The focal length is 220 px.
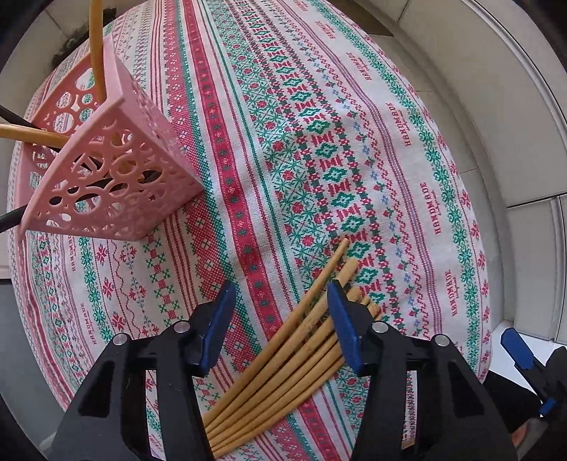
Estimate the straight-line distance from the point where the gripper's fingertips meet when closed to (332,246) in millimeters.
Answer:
40

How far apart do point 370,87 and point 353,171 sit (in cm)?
7.6

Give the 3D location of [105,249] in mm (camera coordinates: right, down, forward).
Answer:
(-154, 15, 141)

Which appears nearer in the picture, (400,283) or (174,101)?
(400,283)

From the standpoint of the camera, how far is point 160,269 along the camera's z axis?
139mm

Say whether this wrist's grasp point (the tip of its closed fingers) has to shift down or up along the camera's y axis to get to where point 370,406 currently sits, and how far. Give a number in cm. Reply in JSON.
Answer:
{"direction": "down", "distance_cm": 1.7}

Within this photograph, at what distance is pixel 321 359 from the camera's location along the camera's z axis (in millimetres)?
121

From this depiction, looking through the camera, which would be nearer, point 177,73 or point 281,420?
point 281,420

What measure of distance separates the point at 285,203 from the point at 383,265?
7.5 centimetres

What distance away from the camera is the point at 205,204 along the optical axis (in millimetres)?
140

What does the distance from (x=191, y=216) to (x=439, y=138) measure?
20.3cm

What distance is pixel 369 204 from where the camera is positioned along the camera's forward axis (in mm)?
133

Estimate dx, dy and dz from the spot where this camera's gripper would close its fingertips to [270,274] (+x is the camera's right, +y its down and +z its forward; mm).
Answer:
(-8, -9, 4)

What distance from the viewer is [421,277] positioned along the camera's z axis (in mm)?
125

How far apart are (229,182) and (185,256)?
5.9 centimetres

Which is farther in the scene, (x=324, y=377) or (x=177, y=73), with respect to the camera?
(x=177, y=73)

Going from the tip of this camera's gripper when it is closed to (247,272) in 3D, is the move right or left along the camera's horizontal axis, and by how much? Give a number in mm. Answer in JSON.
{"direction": "left", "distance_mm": 23}

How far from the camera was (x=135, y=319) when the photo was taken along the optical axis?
13.5 cm

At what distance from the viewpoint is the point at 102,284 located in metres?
0.138

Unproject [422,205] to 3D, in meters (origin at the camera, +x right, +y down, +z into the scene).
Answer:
(0.097, -0.019, 0.130)

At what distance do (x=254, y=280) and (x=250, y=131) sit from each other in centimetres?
10.2

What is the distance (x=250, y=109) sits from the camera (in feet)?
0.469

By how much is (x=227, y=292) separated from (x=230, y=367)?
0.071 m

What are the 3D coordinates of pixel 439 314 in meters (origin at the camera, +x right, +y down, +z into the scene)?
(0.111, 0.059, 0.119)

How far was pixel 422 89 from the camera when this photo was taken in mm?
479
